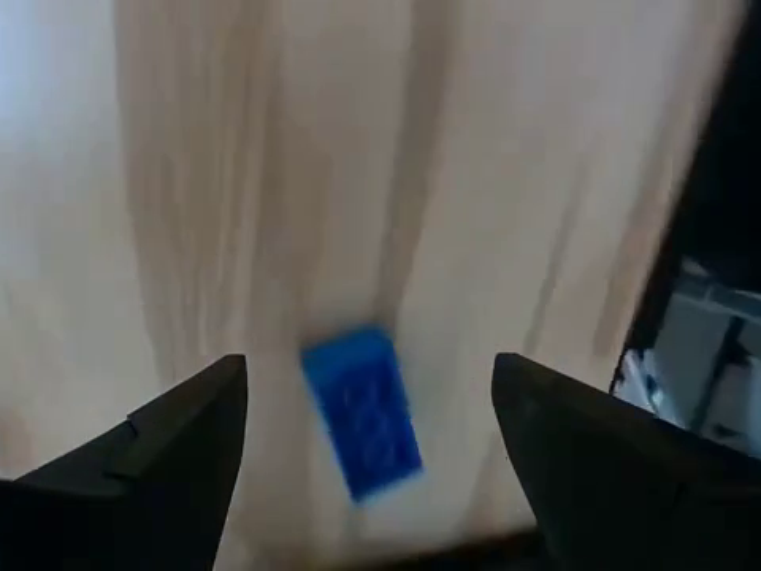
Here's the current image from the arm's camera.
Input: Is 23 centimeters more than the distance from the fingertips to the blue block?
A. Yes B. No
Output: A.
